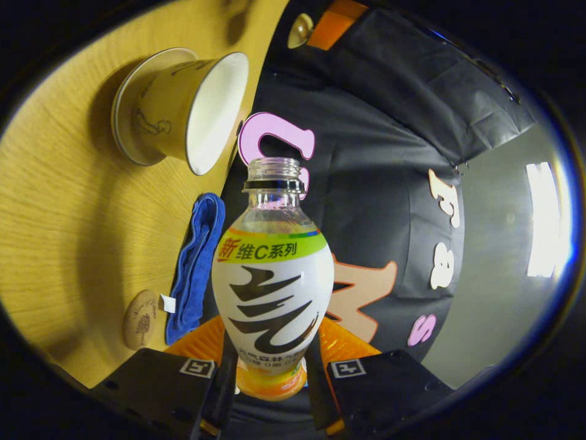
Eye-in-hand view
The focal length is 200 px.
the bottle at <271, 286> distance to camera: 6.8 cm.
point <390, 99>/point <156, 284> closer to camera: Point <156, 284>.
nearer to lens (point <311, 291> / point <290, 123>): Point <311, 291>.
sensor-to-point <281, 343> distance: 7.2 cm.
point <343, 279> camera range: 55.4 cm.
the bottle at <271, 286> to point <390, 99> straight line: 112.3 cm.
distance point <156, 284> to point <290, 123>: 73.1 cm.
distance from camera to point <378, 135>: 78.9 cm.
